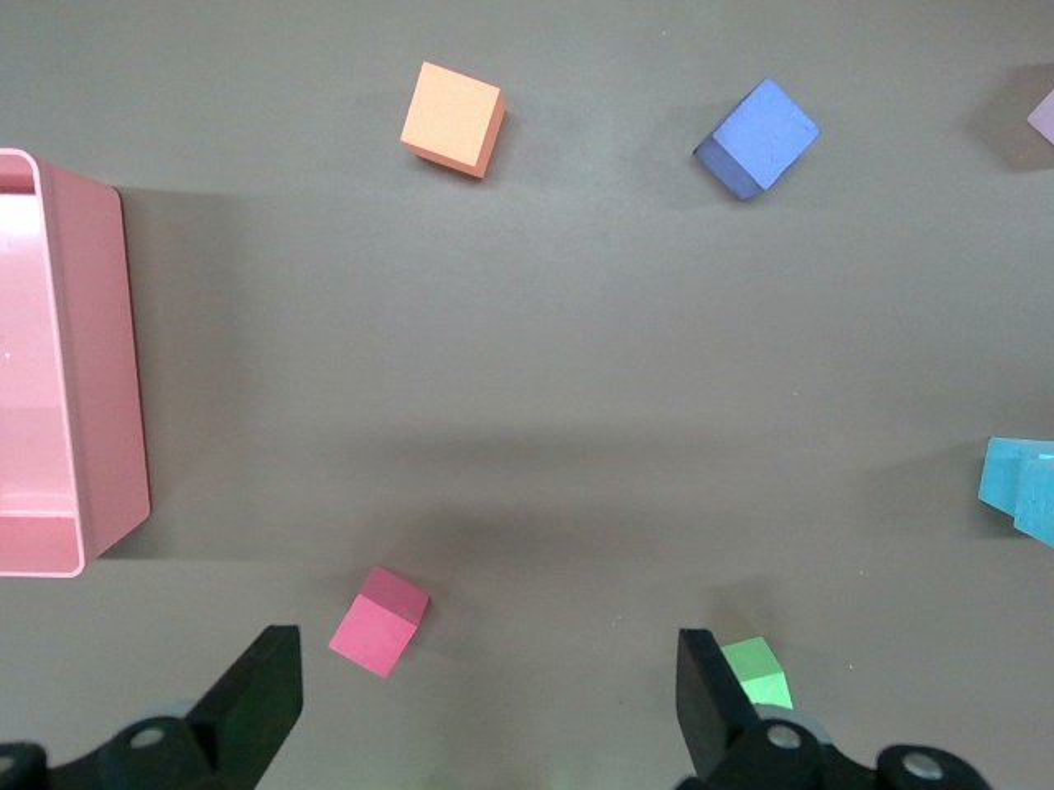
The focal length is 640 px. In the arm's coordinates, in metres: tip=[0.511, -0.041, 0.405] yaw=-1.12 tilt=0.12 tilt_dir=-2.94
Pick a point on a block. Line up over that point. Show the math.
Block: at (766, 132)
Where the gripper would land: (534, 377)
Offset right in the picture ~ 0.179 m
Offset up in the picture ~ 0.192 m
Picture right, in the arm's axes = (cos(yaw), sin(yaw)) = (cos(-1.12), sin(-1.12)) = (0.436, -0.900)
Picture up, in the arm's axes = (-sin(yaw), cos(yaw)) = (0.900, 0.436)
Move = offset right * picture right + offset up * picture up = 0.179 * (0.436, -0.900) + 0.192 * (0.900, 0.436) = (0.251, -0.077) m
Target = tip + move = (0.511, -0.041) + (0.251, -0.077) = (0.762, -0.118) m
Length of the move = sqrt(0.251**2 + (-0.077)**2) = 0.263 m
Lined up before moving (within 0.02 m)? 0.263 >= 0.02, so no
